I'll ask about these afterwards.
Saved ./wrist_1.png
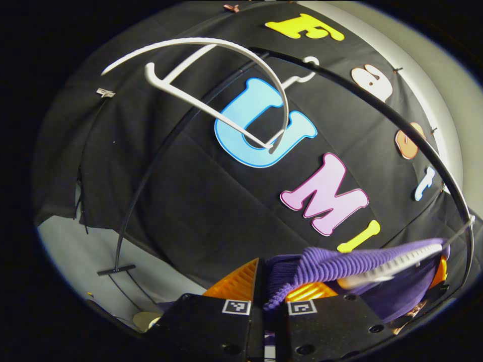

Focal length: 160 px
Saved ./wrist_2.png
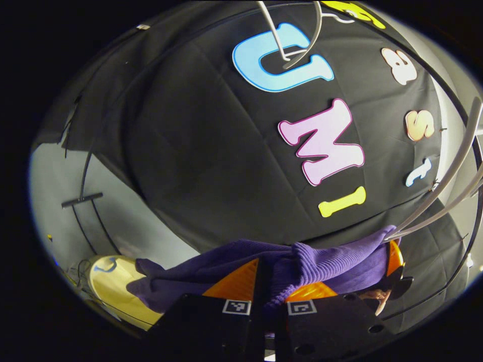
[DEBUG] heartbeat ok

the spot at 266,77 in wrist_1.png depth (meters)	0.462
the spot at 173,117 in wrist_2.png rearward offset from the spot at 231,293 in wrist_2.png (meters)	0.471
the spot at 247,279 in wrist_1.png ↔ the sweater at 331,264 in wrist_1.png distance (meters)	0.064
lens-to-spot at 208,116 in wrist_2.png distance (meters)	0.533
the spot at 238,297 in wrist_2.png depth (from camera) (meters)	0.077
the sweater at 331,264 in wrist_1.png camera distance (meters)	0.093
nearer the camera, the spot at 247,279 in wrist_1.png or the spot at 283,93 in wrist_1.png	spot at 247,279 in wrist_1.png
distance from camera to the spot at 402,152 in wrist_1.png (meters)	0.473
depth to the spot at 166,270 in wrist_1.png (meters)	0.868
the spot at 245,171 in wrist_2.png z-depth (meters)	0.640
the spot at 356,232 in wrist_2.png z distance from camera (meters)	0.793
